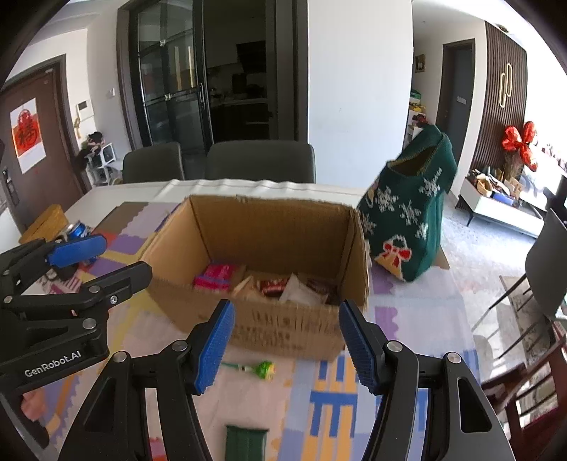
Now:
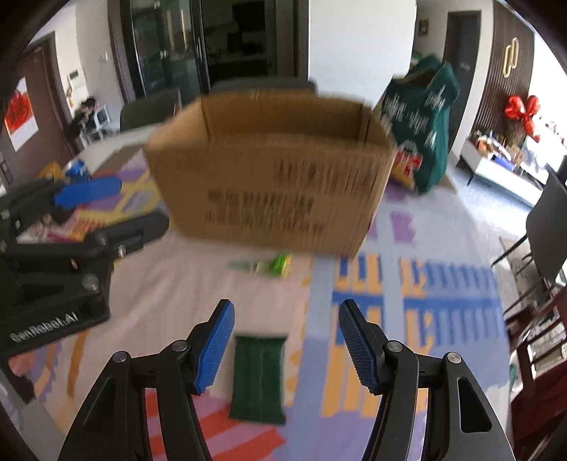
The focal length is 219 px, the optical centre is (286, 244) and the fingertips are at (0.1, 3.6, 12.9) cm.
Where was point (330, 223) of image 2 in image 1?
[307, 346]
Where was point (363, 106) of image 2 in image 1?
[350, 213]
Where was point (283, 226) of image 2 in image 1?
[266, 343]
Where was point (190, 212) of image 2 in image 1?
[182, 313]
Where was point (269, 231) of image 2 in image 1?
[255, 344]
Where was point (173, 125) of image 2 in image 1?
[164, 231]
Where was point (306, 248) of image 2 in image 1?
[289, 355]
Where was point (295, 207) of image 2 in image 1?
[275, 336]
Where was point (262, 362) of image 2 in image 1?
[248, 447]
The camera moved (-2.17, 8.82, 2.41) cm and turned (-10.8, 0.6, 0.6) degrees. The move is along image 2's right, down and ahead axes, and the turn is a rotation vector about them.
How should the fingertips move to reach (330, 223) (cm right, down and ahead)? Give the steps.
Match in image 1: (307, 346)
Lens distortion: too large to triangulate
Depth ≈ 21.3 cm
Right of the camera = (x - centre x) * depth / focal length = (330 - 286) * 21.3 / 219 = 4.3 cm
Down from the camera = (y - centre y) * depth / focal length = (223 - 244) * 21.3 / 219 = -2.0 cm
From the fingertips = (right, down, depth) - fingertips = (4.3, -2.0, 21.3) - (0.1, 3.6, 12.9) = (4.2, -5.6, 8.4) cm
If I closed now, would that point be between the fingertips? no
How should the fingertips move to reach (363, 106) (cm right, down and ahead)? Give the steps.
Match in image 1: (350, 213)
Lens distortion: too large to triangulate
Depth ≈ 22.6 cm
Right of the camera ≈ 9.7 cm
Down from the camera ≈ -17.5 cm
From the fingertips = (right, down, depth) - fingertips = (9.7, -17.5, 22.6) - (0.1, 3.6, 12.9) = (9.6, -21.1, 9.7) cm
If I closed now, would that point be between the fingertips? no
